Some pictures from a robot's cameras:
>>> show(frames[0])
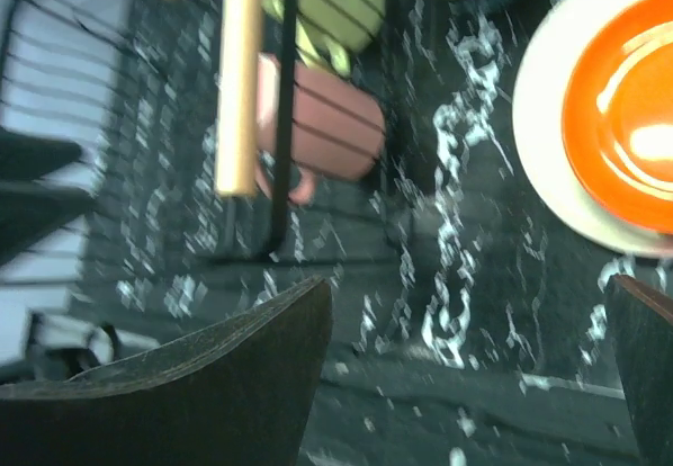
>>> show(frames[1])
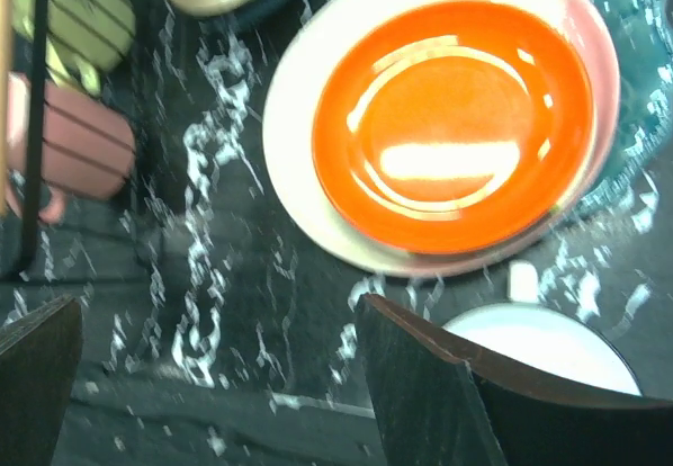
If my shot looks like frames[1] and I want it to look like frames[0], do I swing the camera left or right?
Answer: left
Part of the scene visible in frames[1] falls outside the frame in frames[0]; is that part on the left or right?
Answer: right
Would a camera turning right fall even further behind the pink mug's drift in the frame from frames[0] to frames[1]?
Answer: yes
